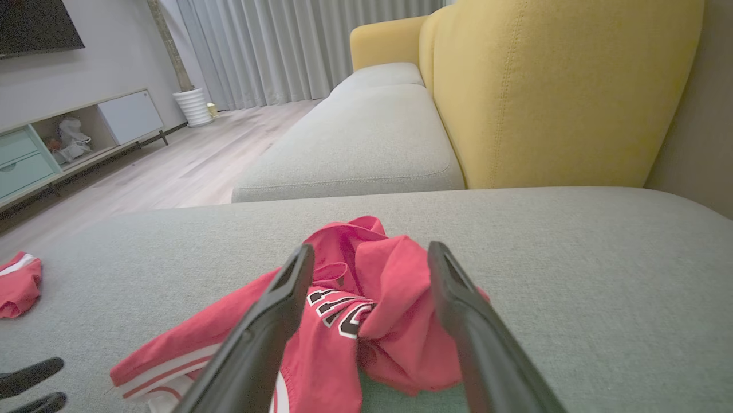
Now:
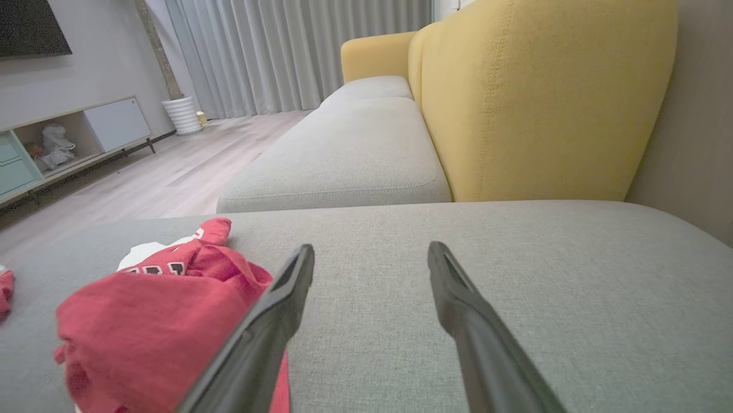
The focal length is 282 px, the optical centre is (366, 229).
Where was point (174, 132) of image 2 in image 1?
[186, 124]
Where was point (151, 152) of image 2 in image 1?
[164, 144]
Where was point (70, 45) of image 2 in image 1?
[83, 39]
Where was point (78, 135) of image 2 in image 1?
[93, 128]
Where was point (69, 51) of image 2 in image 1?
[81, 45]
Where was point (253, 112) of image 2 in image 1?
[263, 103]
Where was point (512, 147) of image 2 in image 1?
[529, 132]
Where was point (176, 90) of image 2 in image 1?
[186, 82]
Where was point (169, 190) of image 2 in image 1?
[183, 181]
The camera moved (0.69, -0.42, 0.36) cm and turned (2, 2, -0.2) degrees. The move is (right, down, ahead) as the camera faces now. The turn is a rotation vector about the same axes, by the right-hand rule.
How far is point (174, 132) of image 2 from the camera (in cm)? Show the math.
In image 1: (186, 124)
Lens distortion: small
Without the rotation = (186, 124) rotated by (-2, -2, 0.2) degrees = (175, 132)
Parallax in x = 175 − 174 = 1 px, too small to triangulate
Depth by eye ≈ 318.0 cm
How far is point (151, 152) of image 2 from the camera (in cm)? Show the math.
In image 1: (164, 144)
Lens distortion: small
Without the rotation = (164, 144) rotated by (-2, -2, 0.2) degrees = (151, 152)
Parallax in x = 151 − 151 = 0 px, too small to triangulate
Depth by eye ≈ 257.2 cm
